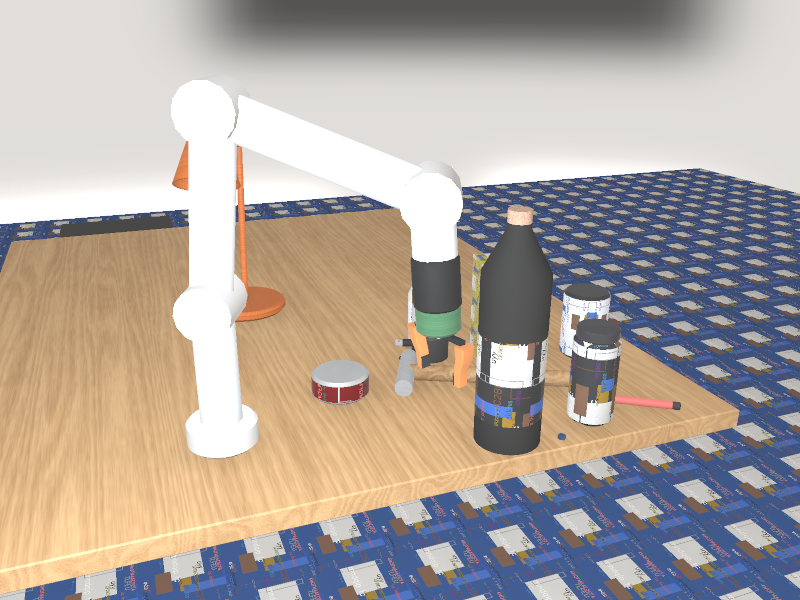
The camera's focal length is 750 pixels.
Of the bottle at pixel (512, 339) and the marker at pixel (648, 402), the camera is farther from the marker.
How much farther pixel (562, 325) is than the jar at pixel (594, 372) from the camera: 0.24 m.
Looking through the camera, the can at pixel (340, 382) is about 1.07 m away.
